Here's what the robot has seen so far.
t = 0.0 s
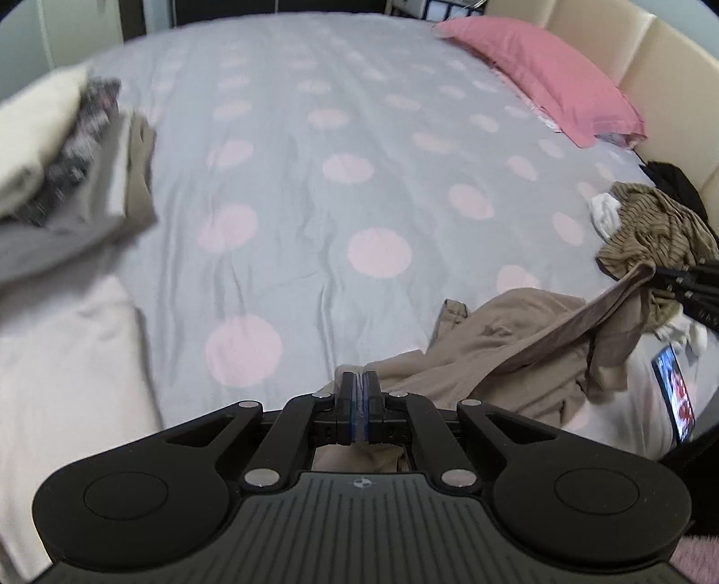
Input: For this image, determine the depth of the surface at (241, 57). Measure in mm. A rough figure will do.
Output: 628 mm
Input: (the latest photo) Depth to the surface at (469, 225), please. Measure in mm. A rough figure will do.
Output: 409 mm
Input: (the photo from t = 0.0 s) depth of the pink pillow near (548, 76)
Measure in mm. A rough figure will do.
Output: 674 mm
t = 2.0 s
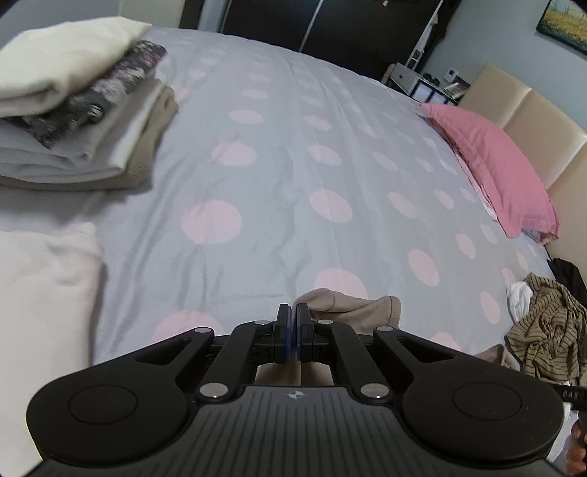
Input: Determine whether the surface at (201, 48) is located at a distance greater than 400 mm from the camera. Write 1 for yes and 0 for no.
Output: 1
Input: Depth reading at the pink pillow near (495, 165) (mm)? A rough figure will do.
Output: 748 mm
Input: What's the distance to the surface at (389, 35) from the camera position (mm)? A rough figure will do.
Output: 1627 mm
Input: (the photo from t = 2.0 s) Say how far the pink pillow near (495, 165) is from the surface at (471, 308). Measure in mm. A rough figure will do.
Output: 668 mm
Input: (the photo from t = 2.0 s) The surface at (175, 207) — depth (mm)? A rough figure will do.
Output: 302 mm
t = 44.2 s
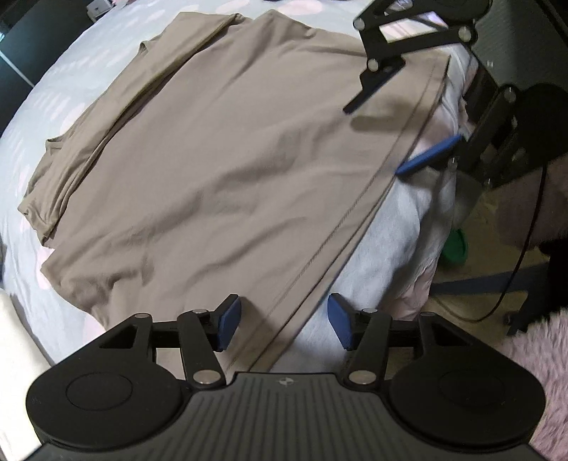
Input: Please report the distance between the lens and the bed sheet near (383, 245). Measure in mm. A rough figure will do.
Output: 159 mm
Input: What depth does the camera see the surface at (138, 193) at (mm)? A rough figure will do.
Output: 203 mm
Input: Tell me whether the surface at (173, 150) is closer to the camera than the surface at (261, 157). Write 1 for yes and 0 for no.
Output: 0
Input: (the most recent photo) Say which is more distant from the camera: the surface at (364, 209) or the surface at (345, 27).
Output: The surface at (345, 27)
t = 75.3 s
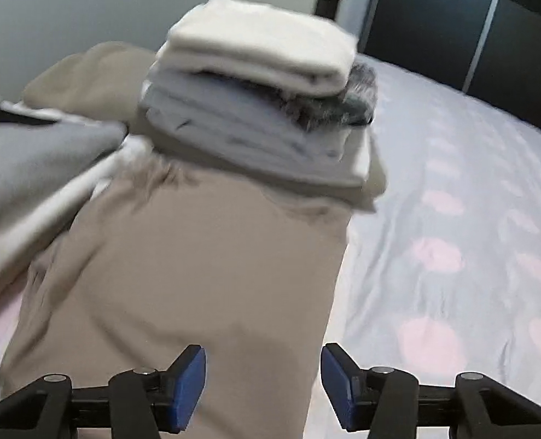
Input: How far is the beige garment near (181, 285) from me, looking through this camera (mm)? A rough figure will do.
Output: 269 mm
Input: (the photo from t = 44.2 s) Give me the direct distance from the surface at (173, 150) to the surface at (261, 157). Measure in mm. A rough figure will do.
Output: 90 mm
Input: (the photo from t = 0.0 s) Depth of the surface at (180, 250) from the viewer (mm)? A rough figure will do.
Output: 321 mm
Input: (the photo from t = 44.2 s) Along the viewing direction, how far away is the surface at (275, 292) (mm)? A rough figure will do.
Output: 154 mm
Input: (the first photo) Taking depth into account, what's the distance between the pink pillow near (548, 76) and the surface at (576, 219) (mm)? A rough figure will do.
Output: 552 mm
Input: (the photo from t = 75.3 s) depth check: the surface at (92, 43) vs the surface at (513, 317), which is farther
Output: The surface at (92, 43)
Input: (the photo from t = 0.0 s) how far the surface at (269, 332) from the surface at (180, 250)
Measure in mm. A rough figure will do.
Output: 142 mm
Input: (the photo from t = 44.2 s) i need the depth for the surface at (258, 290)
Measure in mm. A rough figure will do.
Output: 156 mm
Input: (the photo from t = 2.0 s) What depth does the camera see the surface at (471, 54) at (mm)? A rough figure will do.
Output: 1295 mm
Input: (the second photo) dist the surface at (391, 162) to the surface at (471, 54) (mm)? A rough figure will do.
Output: 1721 mm
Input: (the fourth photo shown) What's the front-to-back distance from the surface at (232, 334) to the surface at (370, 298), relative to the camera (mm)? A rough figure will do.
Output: 124 mm
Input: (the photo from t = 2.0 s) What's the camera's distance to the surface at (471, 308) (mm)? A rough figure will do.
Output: 390 mm
